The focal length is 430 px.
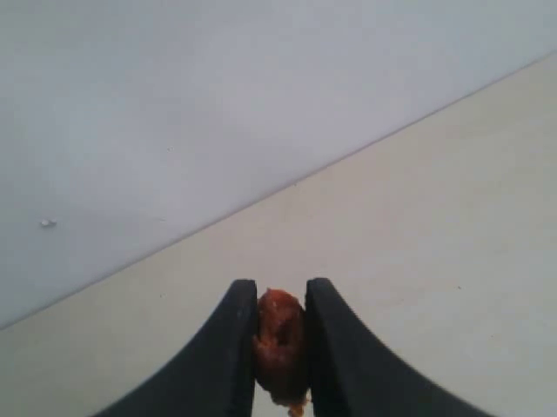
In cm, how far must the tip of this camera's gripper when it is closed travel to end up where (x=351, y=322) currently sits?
3.3

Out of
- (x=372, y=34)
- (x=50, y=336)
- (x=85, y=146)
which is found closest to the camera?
(x=372, y=34)

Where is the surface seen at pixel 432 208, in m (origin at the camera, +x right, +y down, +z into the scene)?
(0.133, 0.014, 0.369)

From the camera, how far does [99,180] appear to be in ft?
1.406

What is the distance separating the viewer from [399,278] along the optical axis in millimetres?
358

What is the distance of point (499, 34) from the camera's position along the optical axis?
1.140 feet

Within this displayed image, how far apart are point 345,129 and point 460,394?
0.240 metres

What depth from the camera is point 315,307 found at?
3.88 inches

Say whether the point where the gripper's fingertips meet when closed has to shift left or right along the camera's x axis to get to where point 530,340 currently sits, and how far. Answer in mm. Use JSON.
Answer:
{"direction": "right", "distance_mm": 168}

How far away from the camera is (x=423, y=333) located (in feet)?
1.079

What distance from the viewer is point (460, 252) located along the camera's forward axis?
34.0 centimetres

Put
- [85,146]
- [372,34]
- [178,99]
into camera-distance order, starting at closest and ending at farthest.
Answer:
[372,34]
[178,99]
[85,146]

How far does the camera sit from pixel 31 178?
41.3cm

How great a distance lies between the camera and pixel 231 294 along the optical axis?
0.345 feet

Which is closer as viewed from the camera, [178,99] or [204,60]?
[204,60]

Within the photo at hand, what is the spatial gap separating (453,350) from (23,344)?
585 mm

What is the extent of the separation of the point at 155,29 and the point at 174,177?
16.9cm

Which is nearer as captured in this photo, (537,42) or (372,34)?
(372,34)

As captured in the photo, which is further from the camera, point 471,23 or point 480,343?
point 471,23

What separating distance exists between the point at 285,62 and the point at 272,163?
126 mm

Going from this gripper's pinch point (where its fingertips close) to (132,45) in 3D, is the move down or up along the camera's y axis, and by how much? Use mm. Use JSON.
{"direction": "up", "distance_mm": 140}

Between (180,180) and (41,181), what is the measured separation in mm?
130

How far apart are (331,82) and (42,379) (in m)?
0.520

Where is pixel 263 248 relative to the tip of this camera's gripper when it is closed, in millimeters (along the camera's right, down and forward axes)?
(-16, 27, 334)

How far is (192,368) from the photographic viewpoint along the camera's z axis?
7.4 cm

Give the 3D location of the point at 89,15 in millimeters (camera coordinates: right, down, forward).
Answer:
(-126, -118, 290)

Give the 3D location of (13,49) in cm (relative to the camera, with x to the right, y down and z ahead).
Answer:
(-18.4, -10.0, 30.2)
